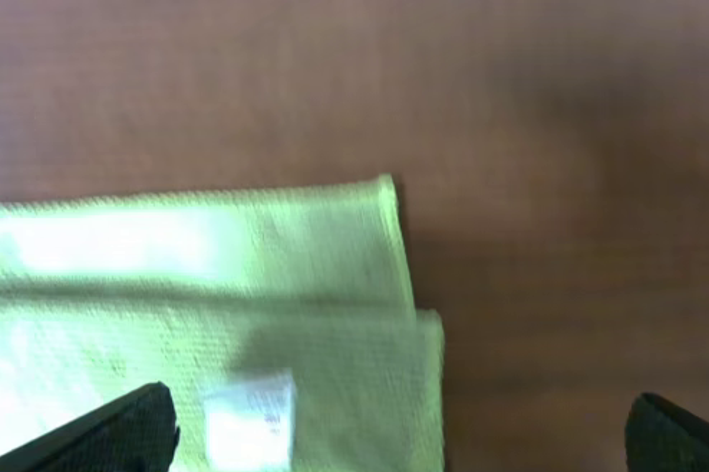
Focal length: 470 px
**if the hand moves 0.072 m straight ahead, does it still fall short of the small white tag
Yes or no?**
No.

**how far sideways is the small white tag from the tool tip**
Something like 0.044 m to the left.

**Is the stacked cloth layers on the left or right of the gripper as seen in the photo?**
For the stacked cloth layers, it's left.

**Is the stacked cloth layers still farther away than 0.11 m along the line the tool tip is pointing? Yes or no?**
No.

